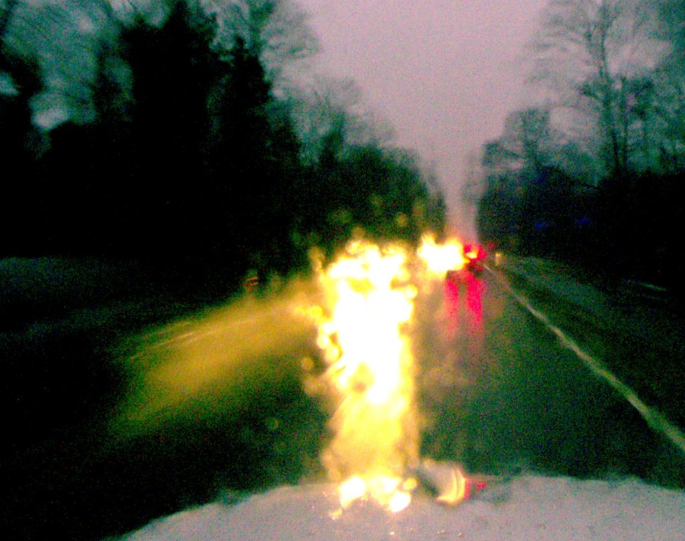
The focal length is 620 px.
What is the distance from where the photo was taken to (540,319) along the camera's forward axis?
41.3ft

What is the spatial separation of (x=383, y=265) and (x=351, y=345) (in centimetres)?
1584

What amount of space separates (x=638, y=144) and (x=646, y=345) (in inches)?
1157

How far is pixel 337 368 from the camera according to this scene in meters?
8.14

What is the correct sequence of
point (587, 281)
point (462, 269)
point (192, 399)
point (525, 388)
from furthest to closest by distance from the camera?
point (462, 269), point (587, 281), point (192, 399), point (525, 388)

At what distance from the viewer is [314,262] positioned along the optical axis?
4939 centimetres

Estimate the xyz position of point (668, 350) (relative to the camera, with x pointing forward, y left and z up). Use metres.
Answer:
(8.47, -4.80, -1.19)

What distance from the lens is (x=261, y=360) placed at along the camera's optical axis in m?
8.70

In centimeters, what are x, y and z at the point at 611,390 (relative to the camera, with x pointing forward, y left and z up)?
(643, -294, -132)

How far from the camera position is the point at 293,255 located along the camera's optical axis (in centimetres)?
3914

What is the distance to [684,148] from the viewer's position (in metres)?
21.9

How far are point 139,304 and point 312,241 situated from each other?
4365 cm

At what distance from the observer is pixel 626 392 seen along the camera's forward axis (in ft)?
19.5

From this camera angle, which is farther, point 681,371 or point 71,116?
point 71,116

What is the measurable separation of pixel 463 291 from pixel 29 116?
80.9 feet

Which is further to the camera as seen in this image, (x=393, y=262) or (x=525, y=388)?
(x=393, y=262)

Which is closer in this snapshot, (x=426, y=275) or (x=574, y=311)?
(x=574, y=311)

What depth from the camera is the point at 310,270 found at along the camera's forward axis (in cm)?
4225

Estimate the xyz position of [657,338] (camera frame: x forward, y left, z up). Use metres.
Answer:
(9.39, -5.13, -1.11)

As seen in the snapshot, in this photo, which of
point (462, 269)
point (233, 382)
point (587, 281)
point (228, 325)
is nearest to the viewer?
point (233, 382)

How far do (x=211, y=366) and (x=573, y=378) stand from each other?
13.7 feet

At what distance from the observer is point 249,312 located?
58.8ft

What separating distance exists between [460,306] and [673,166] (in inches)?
438
